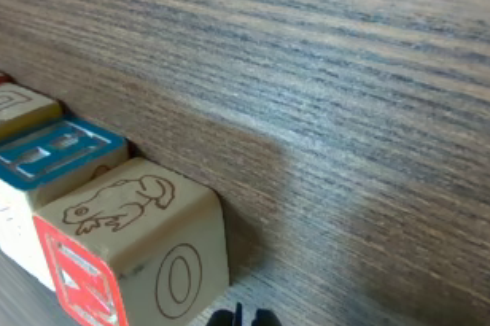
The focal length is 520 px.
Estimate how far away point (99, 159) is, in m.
0.12
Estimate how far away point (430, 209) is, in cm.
8.0
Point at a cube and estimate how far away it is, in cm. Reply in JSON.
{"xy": [131, 232], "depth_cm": 10.5}
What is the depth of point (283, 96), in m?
0.09
